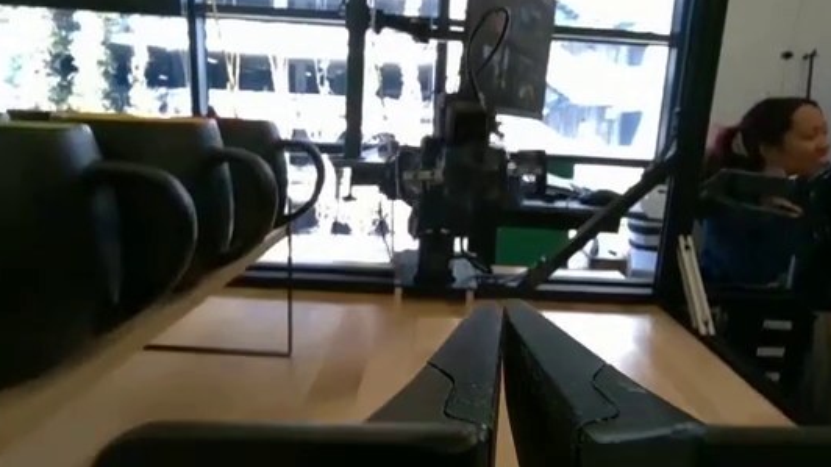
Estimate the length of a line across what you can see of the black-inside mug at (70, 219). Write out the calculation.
Actual size ≈ 9.5 cm
Edges: (70, 125), (70, 352)
Size in pixels = 352 − 125 = 227 px
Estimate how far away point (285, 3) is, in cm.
344.1
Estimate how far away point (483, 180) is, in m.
0.578
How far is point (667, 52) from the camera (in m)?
3.537
